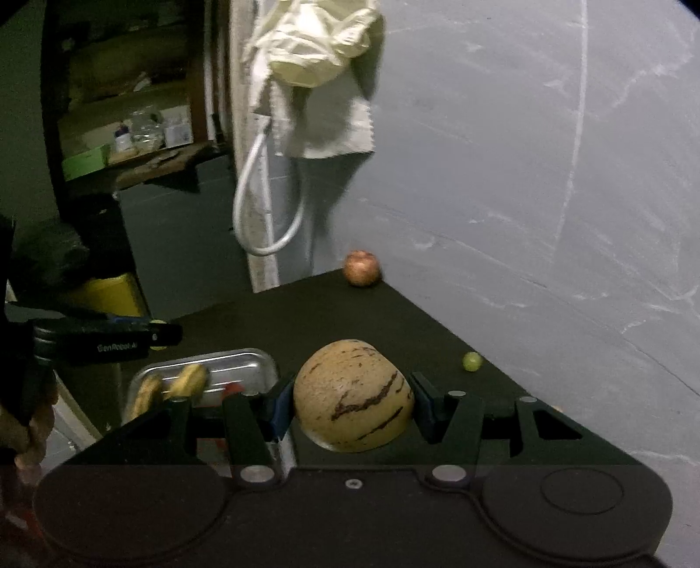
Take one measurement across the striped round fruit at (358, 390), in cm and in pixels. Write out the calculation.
True size: about 4.1 cm
Endpoints: (312, 440), (388, 360)
Size in the image = sqrt((388 - 312)^2 + (440 - 360)^2) = 110 px
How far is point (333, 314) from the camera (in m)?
0.517
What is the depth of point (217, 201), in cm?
104.8
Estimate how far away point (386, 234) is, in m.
0.558
